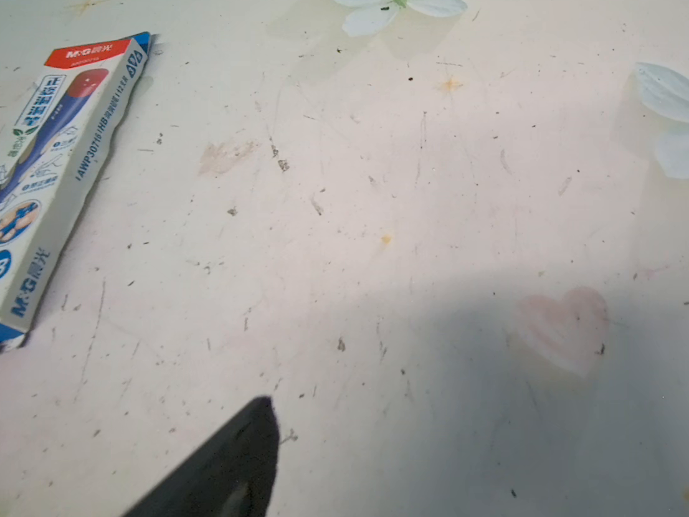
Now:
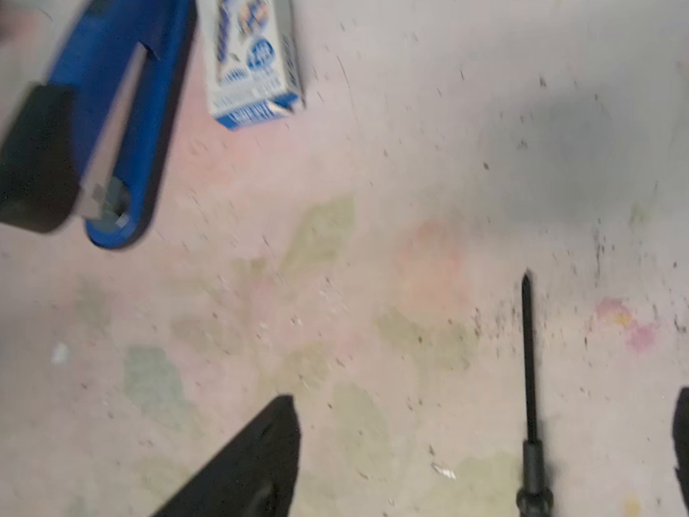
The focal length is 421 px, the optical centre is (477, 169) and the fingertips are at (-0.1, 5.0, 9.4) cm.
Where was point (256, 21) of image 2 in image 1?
[15, 229]
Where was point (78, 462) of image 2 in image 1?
out of view
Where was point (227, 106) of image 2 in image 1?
out of view
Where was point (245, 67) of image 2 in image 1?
out of view
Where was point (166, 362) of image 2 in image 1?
out of view
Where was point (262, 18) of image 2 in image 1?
[23, 227]
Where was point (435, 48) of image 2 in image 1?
[227, 285]
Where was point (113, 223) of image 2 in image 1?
out of view
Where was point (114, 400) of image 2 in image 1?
out of view
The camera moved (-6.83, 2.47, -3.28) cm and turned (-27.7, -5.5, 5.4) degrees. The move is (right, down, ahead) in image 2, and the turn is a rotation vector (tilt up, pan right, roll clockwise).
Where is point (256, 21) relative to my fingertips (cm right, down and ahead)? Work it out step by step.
In image 1: (15, 229)
Lens distortion: small
Without the rotation = (15, 229) rotated by (27.7, 5.5, -5.4) degrees = (84, 64)
Shift in x = 84 - 256 = -172 px
Pixels from centre = 84 - 477 = -393 px
Depth = (focal length · move right - pixels from centre · move ahead) / shift = (421 · (-6.83) - (-393) · (-3.28)) / (-172) = (-2875.43 - 1289.04) / (-172) = -4164.47 / (-172) = 24.2 cm
Right of the camera ≈ -12.8 cm
Down from the camera ≈ -8.0 cm
From the fingertips = (right, down, depth) - fingertips = (-12.8, -8.0, 24.2) - (-0.1, 5.0, 9.4) = (-12.7, -13.0, 14.8) cm
Between the fingers? no
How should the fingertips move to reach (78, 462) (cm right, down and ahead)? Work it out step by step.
In image 1: out of view, so can't triangulate
Estimated depth ≈ 22.5 cm
Right of the camera ≈ -21.5 cm
Down from the camera ≈ 14.7 cm
From the fingertips = (right, down, depth) - fingertips = (-21.5, 14.7, 22.5) - (-0.1, 5.0, 9.4) = (-21.4, 9.7, 13.1) cm
Between the fingers? no
